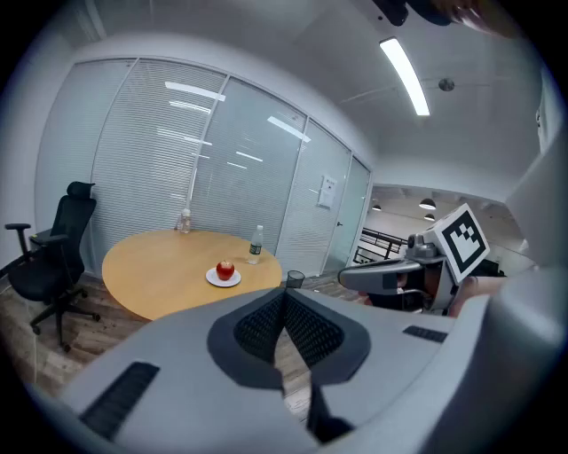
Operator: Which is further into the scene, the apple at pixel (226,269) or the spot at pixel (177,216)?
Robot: spot at pixel (177,216)
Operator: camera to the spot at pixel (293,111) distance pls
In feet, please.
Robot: 4.5
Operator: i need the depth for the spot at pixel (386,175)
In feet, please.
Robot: 8.2
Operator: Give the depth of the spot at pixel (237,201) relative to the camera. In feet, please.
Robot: 4.3
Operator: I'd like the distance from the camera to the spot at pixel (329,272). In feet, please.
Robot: 8.3
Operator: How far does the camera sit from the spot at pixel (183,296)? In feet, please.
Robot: 1.2
